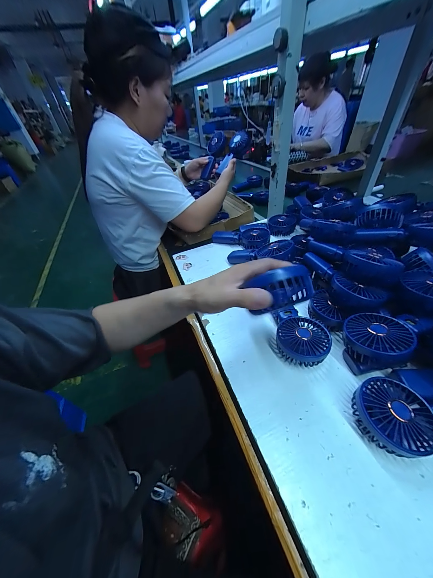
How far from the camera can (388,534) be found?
21.5cm

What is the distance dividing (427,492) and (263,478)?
0.608 ft

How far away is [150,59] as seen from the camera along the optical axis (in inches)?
21.79

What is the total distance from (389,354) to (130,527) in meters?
0.45

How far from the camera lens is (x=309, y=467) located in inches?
10.16

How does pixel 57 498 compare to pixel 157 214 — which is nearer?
pixel 57 498

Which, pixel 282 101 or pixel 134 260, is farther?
pixel 134 260

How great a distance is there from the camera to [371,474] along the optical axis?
249mm

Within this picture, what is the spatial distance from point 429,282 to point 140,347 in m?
1.18

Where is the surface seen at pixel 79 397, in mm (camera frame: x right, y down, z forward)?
(-799, 631, 1184)

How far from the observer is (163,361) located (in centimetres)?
121.6

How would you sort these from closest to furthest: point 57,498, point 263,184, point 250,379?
point 57,498, point 250,379, point 263,184

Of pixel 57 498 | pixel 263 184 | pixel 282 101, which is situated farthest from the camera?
pixel 263 184

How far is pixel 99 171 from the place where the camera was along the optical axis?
1.907ft

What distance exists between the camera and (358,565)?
203 mm

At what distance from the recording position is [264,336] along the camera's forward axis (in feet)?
1.31

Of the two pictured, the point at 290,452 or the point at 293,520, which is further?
the point at 290,452

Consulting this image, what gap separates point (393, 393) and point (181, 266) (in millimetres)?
521

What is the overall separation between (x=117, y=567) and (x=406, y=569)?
0.34 meters

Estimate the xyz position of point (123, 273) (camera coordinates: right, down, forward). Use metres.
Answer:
(-0.421, -0.067, 0.919)

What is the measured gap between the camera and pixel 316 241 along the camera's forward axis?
46.8 cm

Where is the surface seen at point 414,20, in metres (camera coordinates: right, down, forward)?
(0.568, -0.769, 0.581)

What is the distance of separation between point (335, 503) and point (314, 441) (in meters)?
0.06
